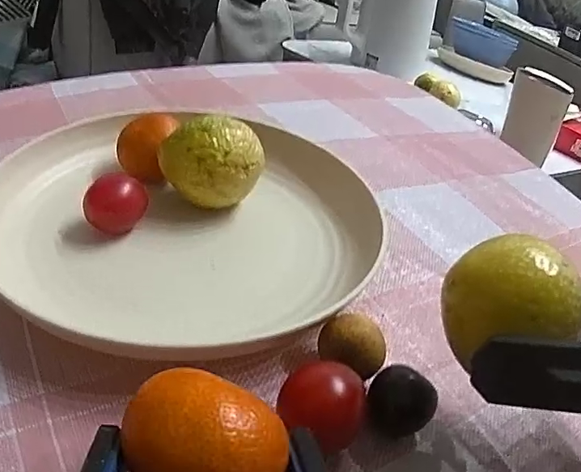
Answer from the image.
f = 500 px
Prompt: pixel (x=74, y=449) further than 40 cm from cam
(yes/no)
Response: No

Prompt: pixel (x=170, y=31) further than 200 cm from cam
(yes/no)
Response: No

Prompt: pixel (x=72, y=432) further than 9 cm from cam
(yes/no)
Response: Yes

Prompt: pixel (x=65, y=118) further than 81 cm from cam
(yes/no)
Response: No

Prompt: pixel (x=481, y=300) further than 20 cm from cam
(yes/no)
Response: No

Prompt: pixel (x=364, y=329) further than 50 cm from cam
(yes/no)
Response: No

